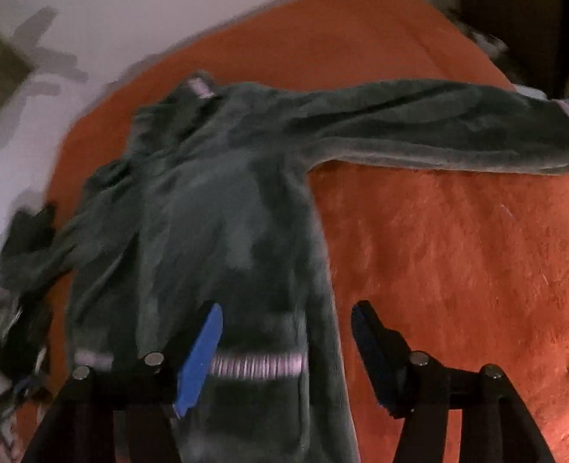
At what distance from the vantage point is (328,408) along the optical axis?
0.186 meters

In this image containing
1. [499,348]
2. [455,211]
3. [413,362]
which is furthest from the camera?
[455,211]

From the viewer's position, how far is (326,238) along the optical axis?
268 mm

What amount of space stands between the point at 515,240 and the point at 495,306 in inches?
2.87

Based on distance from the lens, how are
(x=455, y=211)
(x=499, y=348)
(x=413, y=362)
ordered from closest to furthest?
(x=413, y=362), (x=499, y=348), (x=455, y=211)

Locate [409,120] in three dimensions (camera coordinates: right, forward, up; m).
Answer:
(0.148, 0.273, 0.131)

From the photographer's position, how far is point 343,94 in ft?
0.996

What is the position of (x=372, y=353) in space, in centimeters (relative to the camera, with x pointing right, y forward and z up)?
(3.3, 8.9, -4.6)

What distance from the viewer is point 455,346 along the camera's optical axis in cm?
18.7

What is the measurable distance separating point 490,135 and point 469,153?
0.045 meters

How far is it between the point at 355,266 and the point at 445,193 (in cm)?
12.5

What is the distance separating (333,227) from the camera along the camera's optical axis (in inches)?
10.69

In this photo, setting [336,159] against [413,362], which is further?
[336,159]

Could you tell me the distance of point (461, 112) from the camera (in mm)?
250

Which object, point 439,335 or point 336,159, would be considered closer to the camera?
point 439,335

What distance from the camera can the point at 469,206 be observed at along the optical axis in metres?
0.227

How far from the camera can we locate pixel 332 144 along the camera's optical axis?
0.950ft

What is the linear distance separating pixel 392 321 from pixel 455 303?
63 mm

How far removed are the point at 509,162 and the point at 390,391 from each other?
0.290m

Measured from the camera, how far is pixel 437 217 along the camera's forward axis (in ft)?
0.778

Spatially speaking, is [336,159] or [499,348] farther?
[336,159]

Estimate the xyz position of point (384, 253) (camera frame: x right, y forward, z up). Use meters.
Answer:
(0.096, 0.246, -0.021)

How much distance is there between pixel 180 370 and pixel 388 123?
0.312 m
